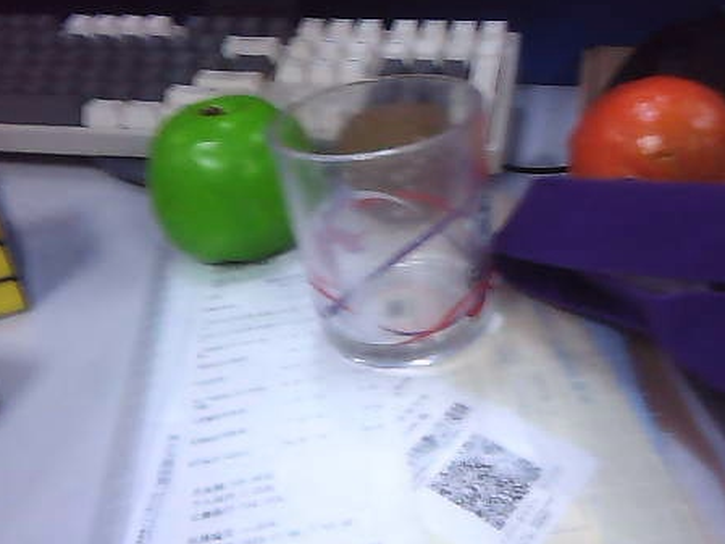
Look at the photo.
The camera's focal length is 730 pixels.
How much distance separates the camera from the green apple seen at [218, 178]?
a. 23.2 cm
b. 33.0 cm
c. 16.4 cm
b
Along the viewing direction, how far away is the printed paper sheet seen at [372, 512]?
a. 23.4 cm
b. 16.2 cm
a
Report the point-to-point distance between pixel [354, 375] and the keyboard seen at [210, 68].
a. 50.9 cm
b. 13.9 cm
c. 26.6 cm
c
How far would I have to move to get from the green apple seen at [218, 178] to the printed paper sheet seen at [372, 512] in a straight line?
a. 8.6 cm
b. 4.5 cm
c. 32.1 cm
d. 16.6 cm
d
Estimate the camera's range to the keyboard seen at [210, 68].
a. 47.2 cm
b. 94.9 cm
a
